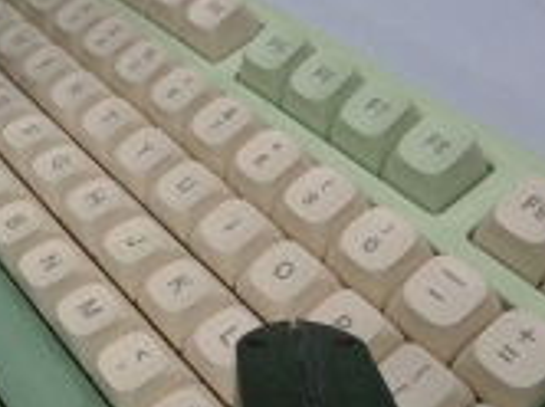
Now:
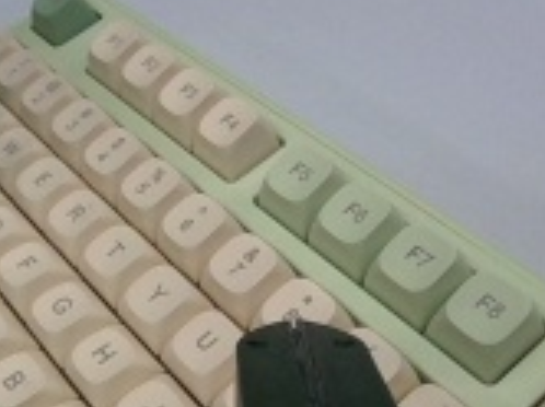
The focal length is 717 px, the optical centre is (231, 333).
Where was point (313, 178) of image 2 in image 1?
[287, 49]
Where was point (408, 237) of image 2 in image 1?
[367, 91]
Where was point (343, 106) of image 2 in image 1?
[328, 15]
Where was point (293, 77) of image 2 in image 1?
out of view
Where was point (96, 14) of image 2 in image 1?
out of view
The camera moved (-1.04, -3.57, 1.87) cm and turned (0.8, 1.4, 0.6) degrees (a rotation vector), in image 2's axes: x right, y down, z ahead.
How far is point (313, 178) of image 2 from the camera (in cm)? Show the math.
In image 1: (287, 49)
Lens distortion: small
Without the rotation = (287, 49) rotated by (-0.8, -1.4, -0.6) degrees = (266, 60)
Disparity in y = 60 - 178 = -118 px
Pixels from centre = 60 - 333 = -273 px
Depth = (focal length * move down - pixels from centre * move ahead) / disparity = (717 * (-3.57) - (-273) * 1.87) / (-118) = (-2559.69 - (-510.51)) / (-118) = -2049.18 / (-118) = 17.4 cm
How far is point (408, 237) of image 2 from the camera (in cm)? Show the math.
In image 1: (367, 91)
Lens distortion: small
Without the rotation = (367, 91) rotated by (-0.8, -1.4, -0.6) degrees = (346, 102)
Disparity in y = 102 - 237 = -135 px
Pixels from centre = 102 - 333 = -231 px
Depth = (focal length * move down - pixels from centre * move ahead) / disparity = (717 * (-3.57) - (-231) * 1.87) / (-135) = (-2559.69 - (-431.97)) / (-135) = -2127.72 / (-135) = 15.8 cm
